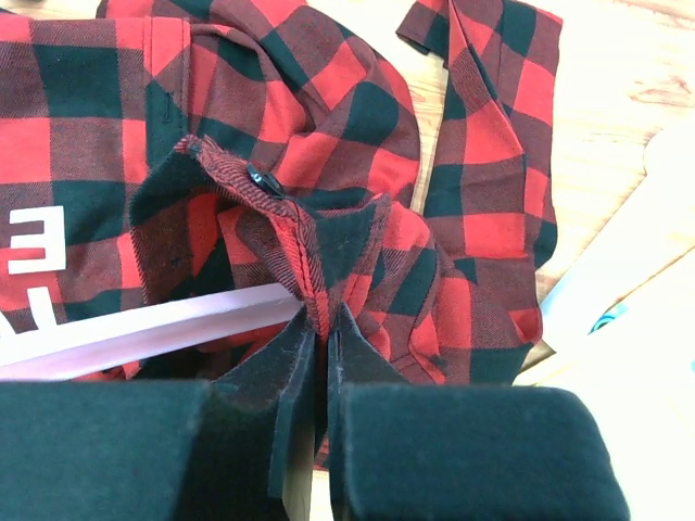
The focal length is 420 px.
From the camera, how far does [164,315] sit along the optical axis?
14.0 centimetres

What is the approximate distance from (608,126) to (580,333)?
0.167m

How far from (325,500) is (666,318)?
0.831ft

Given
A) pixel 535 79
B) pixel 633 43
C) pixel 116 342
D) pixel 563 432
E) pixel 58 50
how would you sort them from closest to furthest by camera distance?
pixel 563 432, pixel 116 342, pixel 58 50, pixel 535 79, pixel 633 43

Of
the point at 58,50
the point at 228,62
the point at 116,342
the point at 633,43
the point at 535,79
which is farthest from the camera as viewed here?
the point at 633,43

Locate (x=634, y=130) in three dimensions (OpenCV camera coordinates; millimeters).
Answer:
(225, -99, 324)

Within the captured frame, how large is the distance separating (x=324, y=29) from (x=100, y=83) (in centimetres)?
14.2

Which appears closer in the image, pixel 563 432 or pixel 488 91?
pixel 563 432

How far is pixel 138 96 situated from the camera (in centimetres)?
23.9

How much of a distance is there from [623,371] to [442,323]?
14.0 cm

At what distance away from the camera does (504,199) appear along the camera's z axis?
275 mm

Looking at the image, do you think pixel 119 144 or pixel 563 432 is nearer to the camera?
pixel 563 432

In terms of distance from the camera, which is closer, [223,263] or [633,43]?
[223,263]

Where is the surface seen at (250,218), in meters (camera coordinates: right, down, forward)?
(-0.038, -0.016, 0.171)

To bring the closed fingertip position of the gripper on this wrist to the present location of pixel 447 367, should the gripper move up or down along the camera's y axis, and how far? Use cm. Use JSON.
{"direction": "down", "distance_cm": 4.0}

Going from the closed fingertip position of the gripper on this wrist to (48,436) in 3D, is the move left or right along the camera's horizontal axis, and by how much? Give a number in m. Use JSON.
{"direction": "left", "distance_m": 0.016}

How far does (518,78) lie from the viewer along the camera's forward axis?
31.3 cm

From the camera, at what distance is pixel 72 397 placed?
3.4 cm

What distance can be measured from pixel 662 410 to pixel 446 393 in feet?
1.038

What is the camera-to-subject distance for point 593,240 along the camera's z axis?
299 mm

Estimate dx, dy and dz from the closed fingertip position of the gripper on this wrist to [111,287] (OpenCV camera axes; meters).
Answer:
(-0.122, -0.003, 0.082)

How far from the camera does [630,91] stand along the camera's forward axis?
0.331 m

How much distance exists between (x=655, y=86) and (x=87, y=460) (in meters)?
0.432

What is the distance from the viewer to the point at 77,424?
3.2 centimetres

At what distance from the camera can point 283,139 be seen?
11.08 inches

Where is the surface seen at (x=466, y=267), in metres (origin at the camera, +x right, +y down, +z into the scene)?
(0.078, 0.006, 0.271)

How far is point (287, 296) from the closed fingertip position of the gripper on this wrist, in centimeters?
1.9
